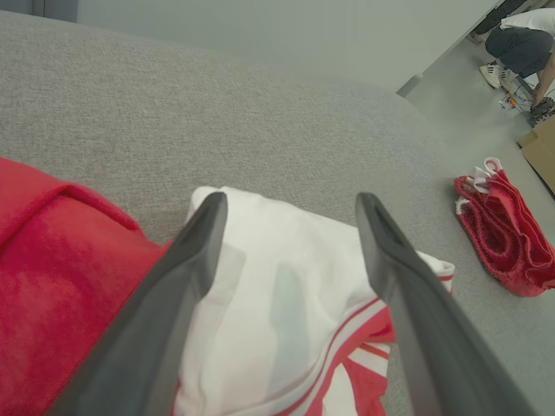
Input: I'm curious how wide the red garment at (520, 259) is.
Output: 6.3 centimeters
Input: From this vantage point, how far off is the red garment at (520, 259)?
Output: 31.1 centimeters
